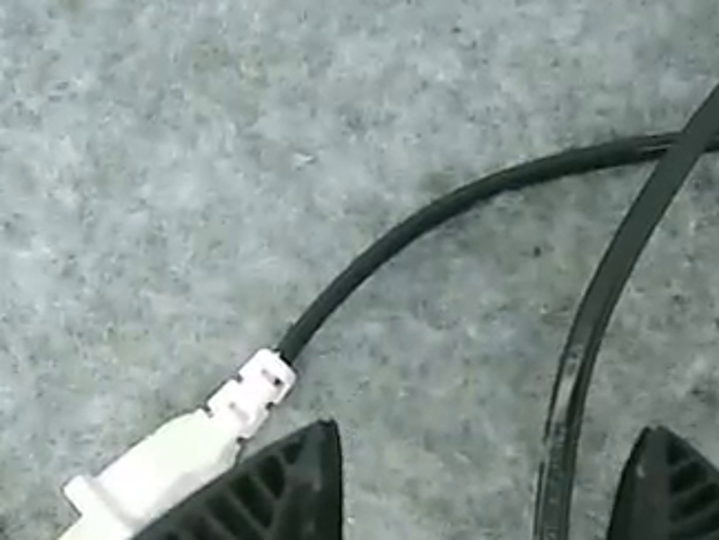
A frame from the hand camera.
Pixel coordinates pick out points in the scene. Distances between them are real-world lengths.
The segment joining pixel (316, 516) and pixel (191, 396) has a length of 2.6 inches.
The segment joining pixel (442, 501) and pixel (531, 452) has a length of 0.7 inches.
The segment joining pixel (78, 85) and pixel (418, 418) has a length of 3.4 inches.
